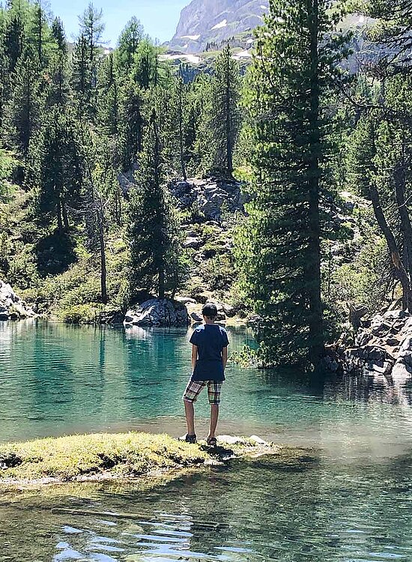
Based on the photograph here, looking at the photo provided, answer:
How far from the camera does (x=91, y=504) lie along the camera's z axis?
306 inches

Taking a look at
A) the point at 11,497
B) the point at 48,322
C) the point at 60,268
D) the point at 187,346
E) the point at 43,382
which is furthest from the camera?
the point at 60,268

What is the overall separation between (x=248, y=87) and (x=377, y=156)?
8330 millimetres

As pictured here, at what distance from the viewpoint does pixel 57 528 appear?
6723 mm

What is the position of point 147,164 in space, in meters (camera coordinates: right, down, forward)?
(-5.66, -11.35, 59.06)

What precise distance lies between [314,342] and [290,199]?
5.92 metres

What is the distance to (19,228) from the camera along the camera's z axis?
76.6 metres

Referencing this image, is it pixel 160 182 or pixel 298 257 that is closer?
pixel 298 257

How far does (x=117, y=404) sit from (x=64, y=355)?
14.2 metres

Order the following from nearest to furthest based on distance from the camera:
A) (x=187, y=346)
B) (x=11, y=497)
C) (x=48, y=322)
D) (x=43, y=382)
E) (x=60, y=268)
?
(x=11, y=497) → (x=43, y=382) → (x=187, y=346) → (x=48, y=322) → (x=60, y=268)

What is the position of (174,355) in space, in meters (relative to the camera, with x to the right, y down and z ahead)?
(-1.72, 4.03, 32.75)

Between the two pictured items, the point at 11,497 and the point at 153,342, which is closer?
the point at 11,497

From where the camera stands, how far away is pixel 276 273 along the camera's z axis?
25328 millimetres

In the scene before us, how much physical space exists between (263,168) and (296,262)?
4.23 metres

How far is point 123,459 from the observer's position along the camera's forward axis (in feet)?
32.3

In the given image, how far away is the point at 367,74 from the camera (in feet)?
64.5

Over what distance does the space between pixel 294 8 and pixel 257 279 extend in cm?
1137

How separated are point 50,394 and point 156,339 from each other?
74.6 feet

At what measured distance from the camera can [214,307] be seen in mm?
10984

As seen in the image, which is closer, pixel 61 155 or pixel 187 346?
pixel 187 346

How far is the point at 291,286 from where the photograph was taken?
2439cm

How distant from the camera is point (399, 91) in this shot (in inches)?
1061

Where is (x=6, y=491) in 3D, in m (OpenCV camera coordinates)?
(-2.72, 2.87, 8.27)
